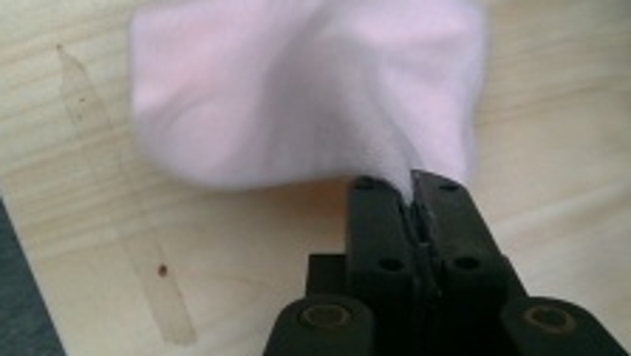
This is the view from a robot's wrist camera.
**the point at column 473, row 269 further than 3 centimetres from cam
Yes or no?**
Yes.

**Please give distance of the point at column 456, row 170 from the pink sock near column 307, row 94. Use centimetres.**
4.3 centimetres.

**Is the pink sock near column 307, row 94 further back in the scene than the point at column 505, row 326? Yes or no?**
Yes.

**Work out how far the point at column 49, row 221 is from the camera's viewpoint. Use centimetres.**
17.6 centimetres.

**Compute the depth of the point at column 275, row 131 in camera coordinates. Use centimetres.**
16.0 centimetres.

